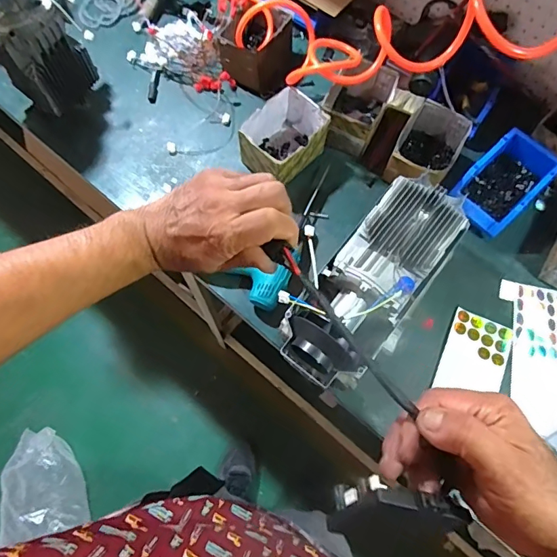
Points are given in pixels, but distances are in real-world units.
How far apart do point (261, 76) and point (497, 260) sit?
0.588 m

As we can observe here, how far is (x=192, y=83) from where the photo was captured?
0.974 metres

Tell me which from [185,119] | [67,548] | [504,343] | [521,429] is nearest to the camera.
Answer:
[67,548]

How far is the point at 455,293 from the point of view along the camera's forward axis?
0.814 metres

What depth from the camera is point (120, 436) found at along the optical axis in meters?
1.423

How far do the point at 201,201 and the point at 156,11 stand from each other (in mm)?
882

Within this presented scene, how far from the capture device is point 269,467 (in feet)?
4.681

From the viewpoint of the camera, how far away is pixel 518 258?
84.3cm

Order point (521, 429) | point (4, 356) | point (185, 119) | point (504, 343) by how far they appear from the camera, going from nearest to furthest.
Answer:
point (521, 429) → point (4, 356) → point (504, 343) → point (185, 119)

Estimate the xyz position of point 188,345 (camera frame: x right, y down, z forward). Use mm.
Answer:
(-293, 218, 1477)

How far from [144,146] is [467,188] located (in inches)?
25.51

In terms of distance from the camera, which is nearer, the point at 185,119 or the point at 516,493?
the point at 516,493

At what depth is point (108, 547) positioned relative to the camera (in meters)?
0.278

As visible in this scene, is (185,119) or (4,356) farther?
(185,119)

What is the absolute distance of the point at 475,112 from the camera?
90.8 cm

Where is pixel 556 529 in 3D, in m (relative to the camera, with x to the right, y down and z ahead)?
(0.162, 0.146, 0.264)

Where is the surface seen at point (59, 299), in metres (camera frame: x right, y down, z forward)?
(-0.173, 0.017, 0.356)

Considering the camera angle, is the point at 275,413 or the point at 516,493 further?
the point at 275,413

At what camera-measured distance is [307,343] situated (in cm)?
62.8

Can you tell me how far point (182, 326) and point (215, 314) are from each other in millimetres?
146

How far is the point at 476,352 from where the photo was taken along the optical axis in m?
0.781

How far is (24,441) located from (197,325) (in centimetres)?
58.4

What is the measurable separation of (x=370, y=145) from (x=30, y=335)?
756mm
